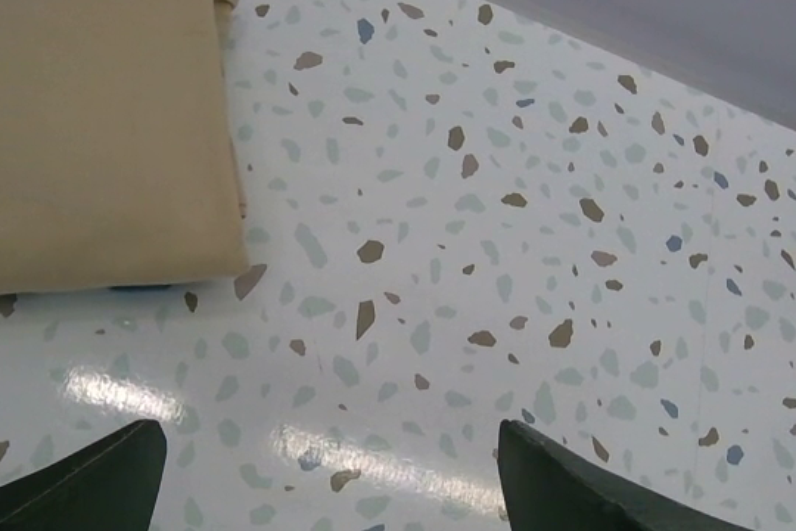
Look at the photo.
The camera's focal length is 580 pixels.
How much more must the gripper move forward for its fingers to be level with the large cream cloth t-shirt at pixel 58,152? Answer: The fingertips would draw level with the large cream cloth t-shirt at pixel 58,152 after a forward move of 0.177 m.
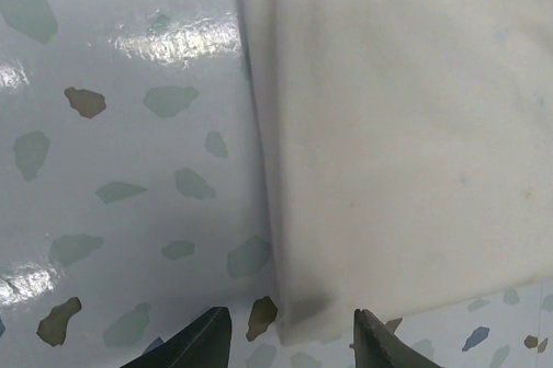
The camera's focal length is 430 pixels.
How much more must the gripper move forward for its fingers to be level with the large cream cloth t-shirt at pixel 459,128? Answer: The fingertips would draw level with the large cream cloth t-shirt at pixel 459,128 after a forward move of 0.077 m.
